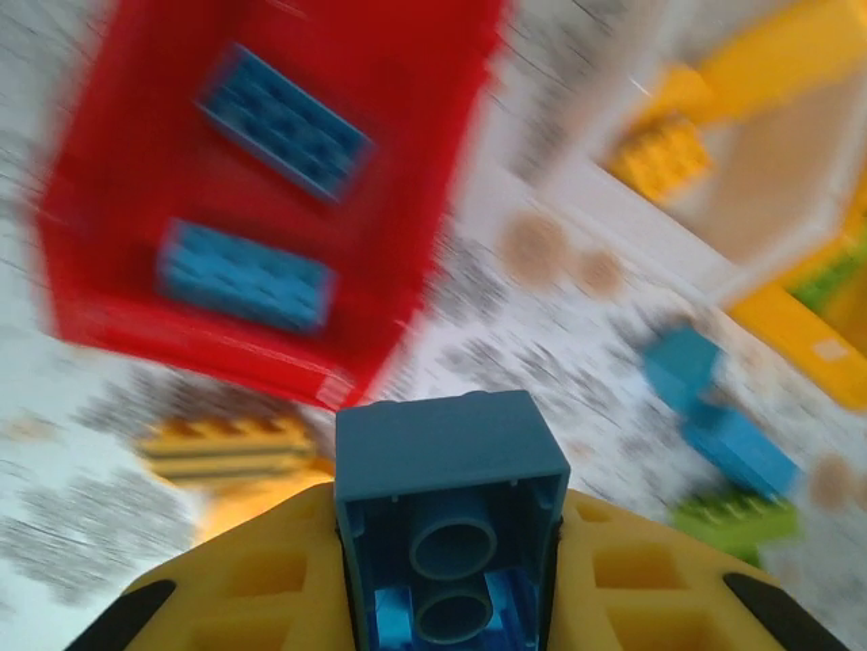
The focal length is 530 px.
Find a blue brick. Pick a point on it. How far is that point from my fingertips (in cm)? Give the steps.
Where the fingertips would meet: at (448, 519), depth: about 9.4 cm
Blue brick: at (450, 491), depth: about 7.5 cm
Forward = object depth - fingertip depth = 7.5 - 9.4 = -1.9 cm
Right of the fingertips: about 0.0 cm
Down from the fingertips: about -1.1 cm
Total distance = sqrt(forward^2 + right^2 + down^2) = sqrt((-1.9)^2 + 0.0^2 + (-1.1)^2) = 2.2 cm
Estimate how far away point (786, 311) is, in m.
0.278
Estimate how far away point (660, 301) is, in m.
0.305
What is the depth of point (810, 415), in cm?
34.0
